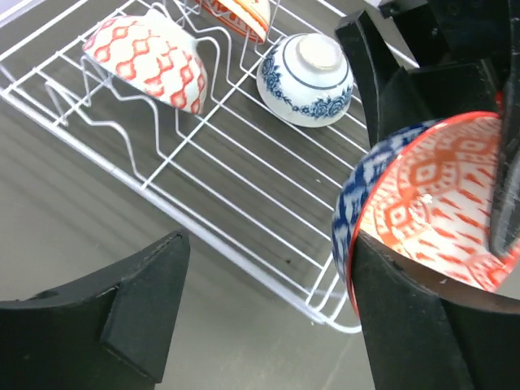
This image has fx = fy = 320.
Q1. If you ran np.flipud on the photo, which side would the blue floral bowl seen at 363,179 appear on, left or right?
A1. Right

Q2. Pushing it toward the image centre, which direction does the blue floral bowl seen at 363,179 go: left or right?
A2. Left

